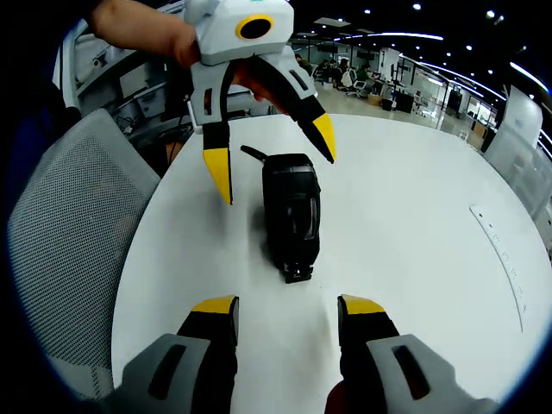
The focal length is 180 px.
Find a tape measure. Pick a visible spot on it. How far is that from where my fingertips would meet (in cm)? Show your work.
Where the fingertips would meet: at (287, 295), depth ≈ 12.5 cm
Tape measure: at (291, 210), depth ≈ 13.5 cm
Forward = object depth − fingertip depth = 13.5 − 12.5 = 1.0 cm
Right of the fingertips ≈ 0.3 cm
Down from the fingertips ≈ -6.3 cm
Total distance = √(forward² + right² + down²) = √(1.0² + 0.3² + (-6.3)²) = 6.4 cm
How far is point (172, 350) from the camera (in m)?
0.046
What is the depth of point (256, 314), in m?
0.138
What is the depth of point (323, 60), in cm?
454.1
